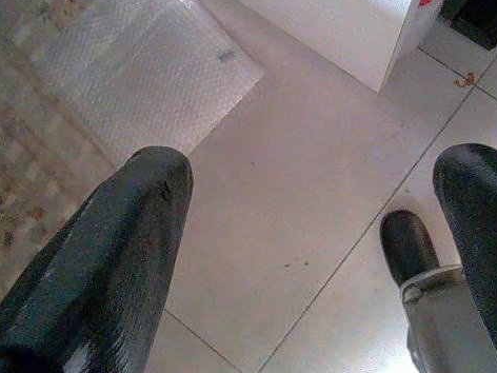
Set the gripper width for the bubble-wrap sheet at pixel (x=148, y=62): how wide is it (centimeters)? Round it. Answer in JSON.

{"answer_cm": 29}

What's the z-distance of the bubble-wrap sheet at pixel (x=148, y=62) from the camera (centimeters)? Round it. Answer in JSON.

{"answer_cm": 71}

